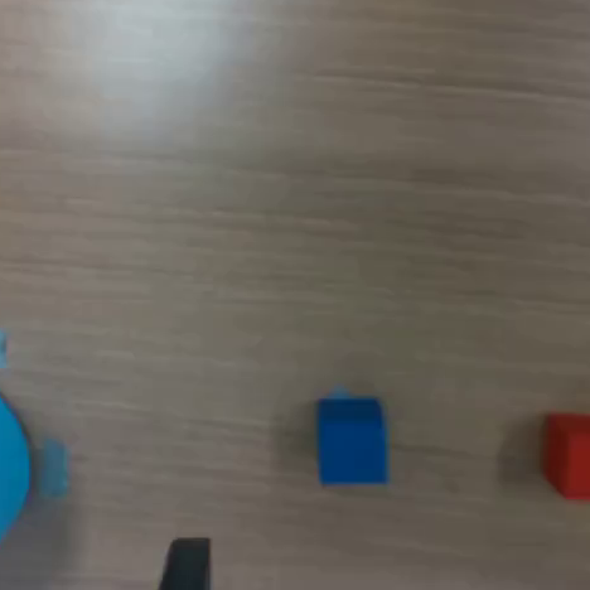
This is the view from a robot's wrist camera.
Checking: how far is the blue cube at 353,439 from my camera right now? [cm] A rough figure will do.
It's 29 centimeters away.
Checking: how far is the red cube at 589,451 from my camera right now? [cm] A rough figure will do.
It's 28 centimeters away.
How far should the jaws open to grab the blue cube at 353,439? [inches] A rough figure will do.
It's about 1 inch across.
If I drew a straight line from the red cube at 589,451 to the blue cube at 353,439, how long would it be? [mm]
Roughly 86 millimeters in a straight line.
